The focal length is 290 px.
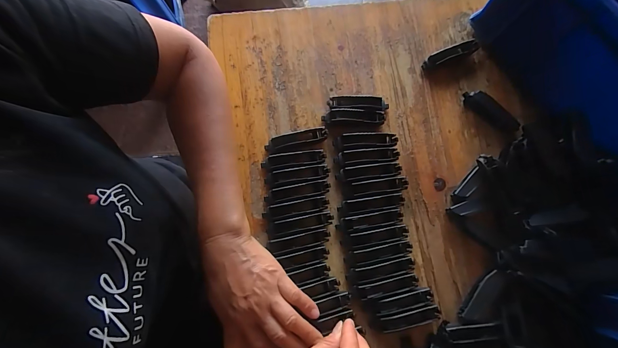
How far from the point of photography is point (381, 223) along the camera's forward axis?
325mm

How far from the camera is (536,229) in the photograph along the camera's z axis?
0.302m

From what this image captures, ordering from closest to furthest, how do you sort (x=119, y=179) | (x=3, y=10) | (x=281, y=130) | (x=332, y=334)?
1. (x=3, y=10)
2. (x=119, y=179)
3. (x=332, y=334)
4. (x=281, y=130)

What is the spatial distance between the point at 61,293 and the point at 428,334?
1.103ft

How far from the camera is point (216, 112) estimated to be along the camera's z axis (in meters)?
0.308

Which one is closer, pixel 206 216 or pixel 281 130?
pixel 206 216

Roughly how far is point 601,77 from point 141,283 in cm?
48.8

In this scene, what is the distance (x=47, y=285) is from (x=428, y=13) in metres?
0.483

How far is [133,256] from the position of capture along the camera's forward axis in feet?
0.785

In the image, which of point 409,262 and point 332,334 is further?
point 409,262

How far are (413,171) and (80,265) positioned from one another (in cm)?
33.1

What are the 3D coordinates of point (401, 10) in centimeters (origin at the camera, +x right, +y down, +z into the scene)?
(12.6, -22.2, 38.9)

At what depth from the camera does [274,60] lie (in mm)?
373

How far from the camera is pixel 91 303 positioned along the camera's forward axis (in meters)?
0.201

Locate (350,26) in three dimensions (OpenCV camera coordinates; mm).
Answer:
(56, -199, 387)

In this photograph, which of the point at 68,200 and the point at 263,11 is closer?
the point at 68,200

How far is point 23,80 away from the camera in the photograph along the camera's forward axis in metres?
0.176

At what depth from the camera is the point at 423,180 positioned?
35.1 cm

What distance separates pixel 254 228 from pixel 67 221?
0.175m

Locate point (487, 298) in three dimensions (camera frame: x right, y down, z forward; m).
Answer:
(0.193, 0.134, 0.309)

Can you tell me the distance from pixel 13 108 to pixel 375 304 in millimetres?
337

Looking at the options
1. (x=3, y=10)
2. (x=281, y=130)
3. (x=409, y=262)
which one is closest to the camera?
(x=3, y=10)

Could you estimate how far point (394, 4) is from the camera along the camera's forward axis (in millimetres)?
390
